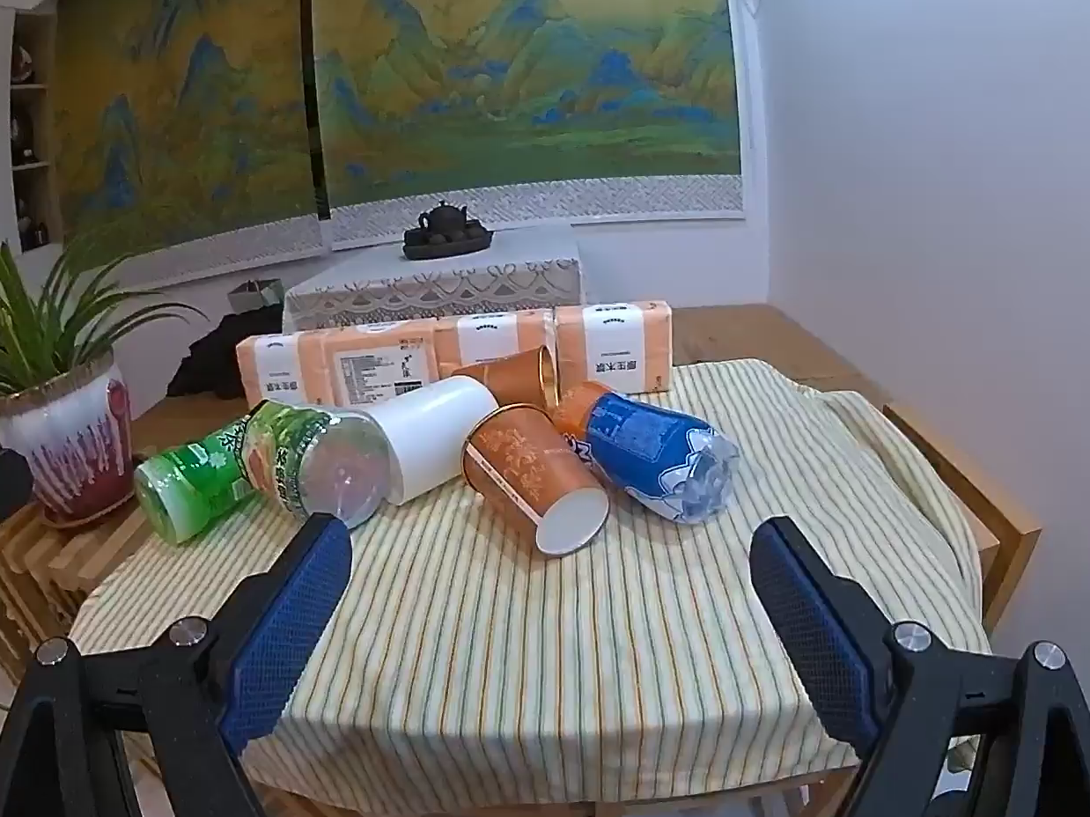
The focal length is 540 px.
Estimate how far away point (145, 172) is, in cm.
168.3
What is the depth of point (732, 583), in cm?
28.1
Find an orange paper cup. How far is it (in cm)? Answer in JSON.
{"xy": [519, 464], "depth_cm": 32.2}
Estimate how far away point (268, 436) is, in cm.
33.6
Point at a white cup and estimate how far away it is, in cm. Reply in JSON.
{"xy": [425, 424], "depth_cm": 37.1}
